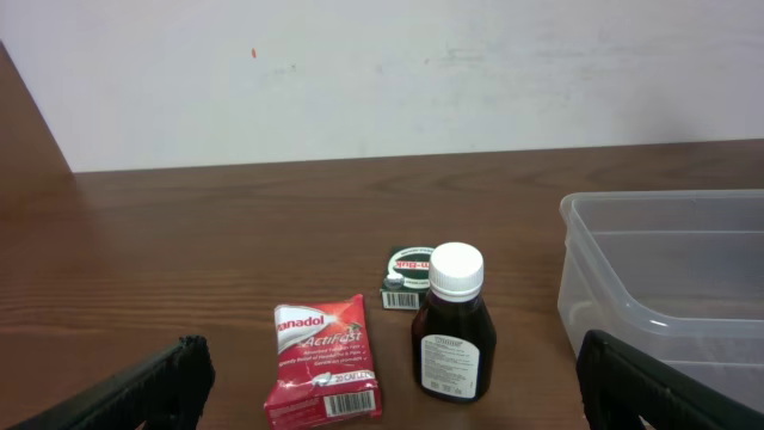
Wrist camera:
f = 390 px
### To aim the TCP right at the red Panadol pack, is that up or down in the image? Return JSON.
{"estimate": "down"}

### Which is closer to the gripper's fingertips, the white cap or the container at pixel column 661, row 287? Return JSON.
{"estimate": "white cap"}

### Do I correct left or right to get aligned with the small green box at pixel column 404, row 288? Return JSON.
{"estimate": "right"}

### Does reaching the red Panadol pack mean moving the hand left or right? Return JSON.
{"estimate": "left"}

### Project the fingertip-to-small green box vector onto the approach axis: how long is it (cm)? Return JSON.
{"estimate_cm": 19.4}

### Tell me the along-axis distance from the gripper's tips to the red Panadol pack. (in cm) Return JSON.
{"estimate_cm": 9.4}

